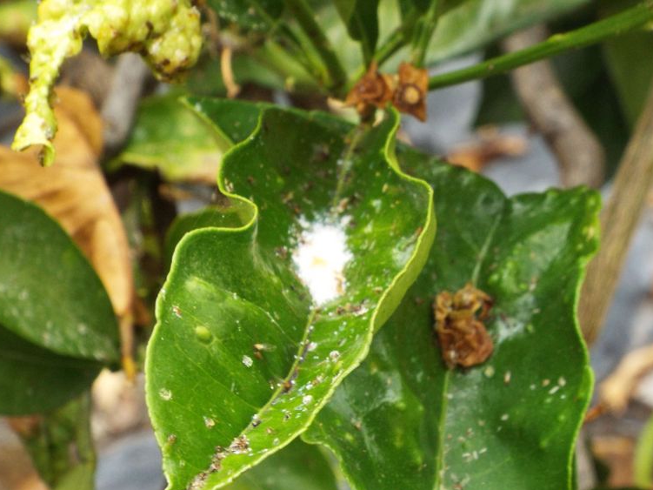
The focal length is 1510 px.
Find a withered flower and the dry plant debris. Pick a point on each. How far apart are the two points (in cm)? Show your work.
Withered flower: at (463, 326), depth ≈ 26.6 cm
Dry plant debris: at (68, 195), depth ≈ 33.3 cm
Gap in the image plane ≈ 8.8 cm
Depth gap = 33.3 - 26.6 = 6.7 cm
Straight-line distance = √(gap in the image plane² + depth gap²) = √(8.8² + 6.7²) = 11.1 cm
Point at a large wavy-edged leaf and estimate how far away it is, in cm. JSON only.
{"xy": [262, 302], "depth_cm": 23.7}
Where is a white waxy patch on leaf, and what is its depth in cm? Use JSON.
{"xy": [323, 260], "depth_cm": 25.3}
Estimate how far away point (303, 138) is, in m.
0.27
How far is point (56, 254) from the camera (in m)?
0.31
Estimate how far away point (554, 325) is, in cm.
26.5
